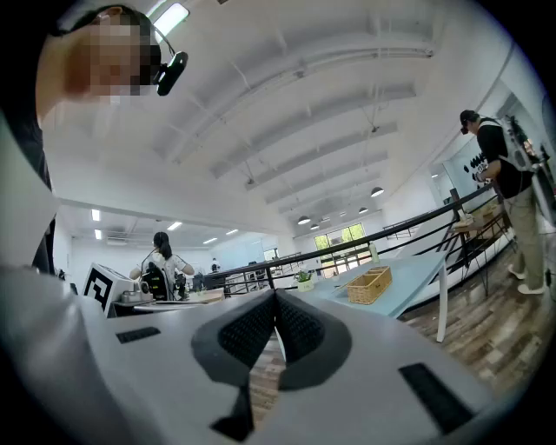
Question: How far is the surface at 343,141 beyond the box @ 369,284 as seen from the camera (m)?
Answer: 2.91

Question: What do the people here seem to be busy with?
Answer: Possibly collecting robot training data

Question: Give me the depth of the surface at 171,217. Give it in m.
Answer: 2.02

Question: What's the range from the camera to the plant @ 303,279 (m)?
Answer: 0.95

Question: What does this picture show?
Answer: A wide-angle view from a gripper shows a large white room with a woven basket on a light blue table, a black railing, and a few people standing around, one of them wearing a cap.

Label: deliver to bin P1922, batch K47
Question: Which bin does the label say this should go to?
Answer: The label says it should go to bin P1922.

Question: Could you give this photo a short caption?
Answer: A fisheye view past a gripper shows people wearing gear in a bright, high-ceilinged room.

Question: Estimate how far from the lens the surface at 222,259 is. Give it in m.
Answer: 5.21

